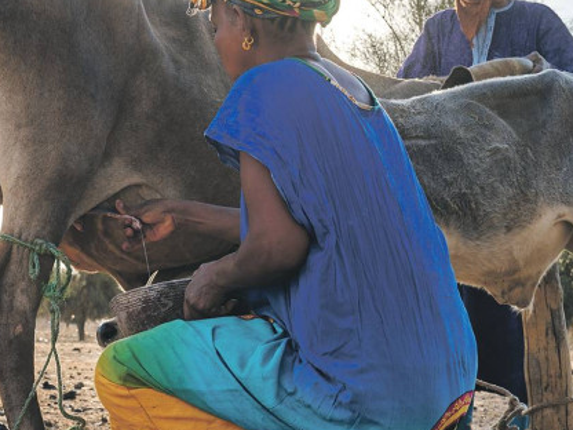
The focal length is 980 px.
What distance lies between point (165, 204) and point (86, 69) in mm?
1168

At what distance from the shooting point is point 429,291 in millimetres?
2890

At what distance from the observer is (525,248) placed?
528cm

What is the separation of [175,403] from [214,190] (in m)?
1.82

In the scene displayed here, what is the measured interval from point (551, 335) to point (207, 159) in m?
2.61

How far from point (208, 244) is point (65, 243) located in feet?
3.30

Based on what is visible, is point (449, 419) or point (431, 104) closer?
point (449, 419)

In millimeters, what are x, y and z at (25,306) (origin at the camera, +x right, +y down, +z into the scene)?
(-1096, 385, 4059)

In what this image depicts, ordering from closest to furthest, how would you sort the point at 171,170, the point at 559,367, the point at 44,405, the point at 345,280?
the point at 345,280
the point at 171,170
the point at 559,367
the point at 44,405

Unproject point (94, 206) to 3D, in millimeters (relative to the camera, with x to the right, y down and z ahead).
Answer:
(-865, -41, 4361)

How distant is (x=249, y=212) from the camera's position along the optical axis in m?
2.84

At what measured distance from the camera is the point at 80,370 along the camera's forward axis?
12.8 m

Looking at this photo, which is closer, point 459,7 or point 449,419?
point 449,419

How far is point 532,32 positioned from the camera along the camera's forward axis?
6611 mm

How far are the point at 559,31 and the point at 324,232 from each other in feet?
14.3

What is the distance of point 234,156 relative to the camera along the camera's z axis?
3.01 metres

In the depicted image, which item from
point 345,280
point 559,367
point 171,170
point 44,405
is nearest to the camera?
point 345,280

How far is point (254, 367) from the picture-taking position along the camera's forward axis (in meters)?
2.86

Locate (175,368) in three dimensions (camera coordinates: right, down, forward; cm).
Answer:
(-34, 46, 296)

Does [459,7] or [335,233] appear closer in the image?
[335,233]

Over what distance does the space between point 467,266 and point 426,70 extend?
2.43m

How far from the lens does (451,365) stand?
292cm

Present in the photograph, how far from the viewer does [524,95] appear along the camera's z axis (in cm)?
531
